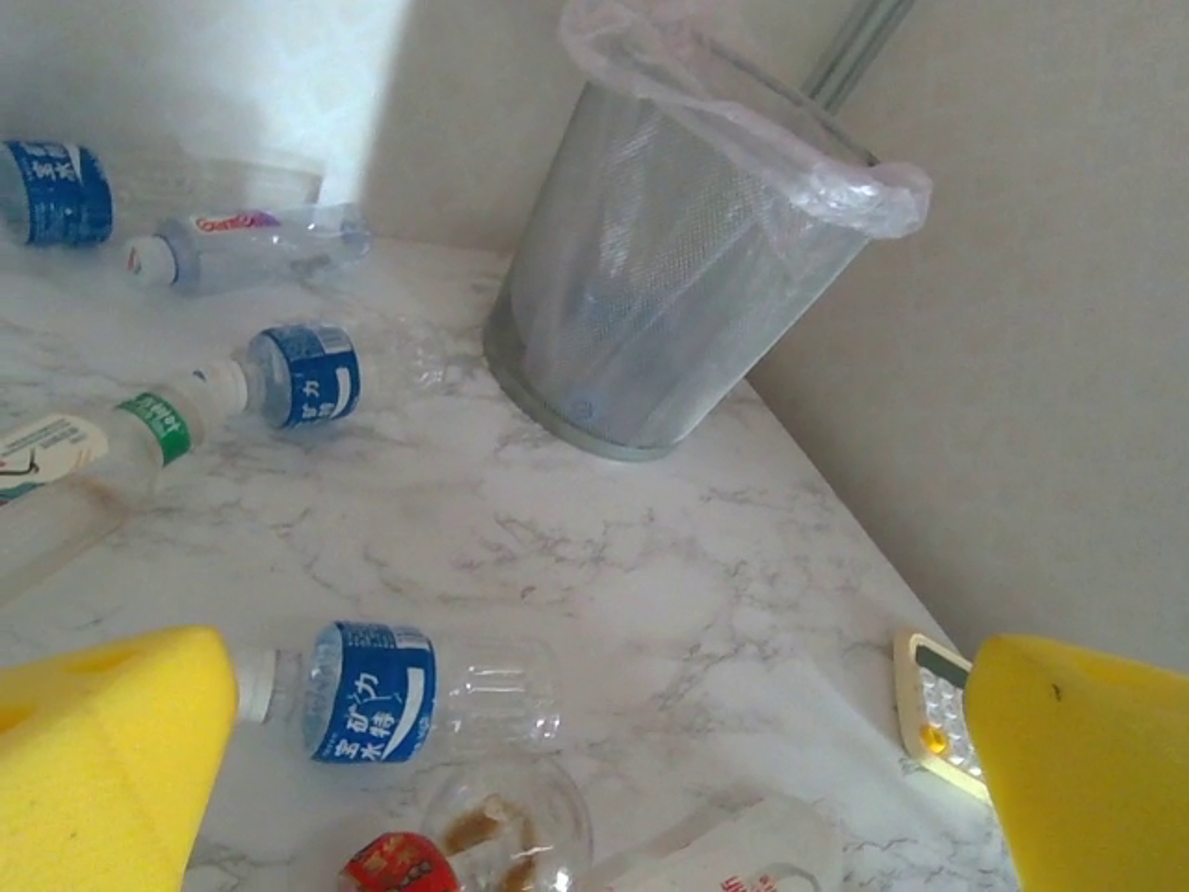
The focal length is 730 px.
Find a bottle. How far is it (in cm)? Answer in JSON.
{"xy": [209, 251], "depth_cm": 49.0}
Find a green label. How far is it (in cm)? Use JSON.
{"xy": [158, 413], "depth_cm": 38.1}
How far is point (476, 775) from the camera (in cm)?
37.9
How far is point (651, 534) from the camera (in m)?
0.582
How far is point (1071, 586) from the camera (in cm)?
66.0
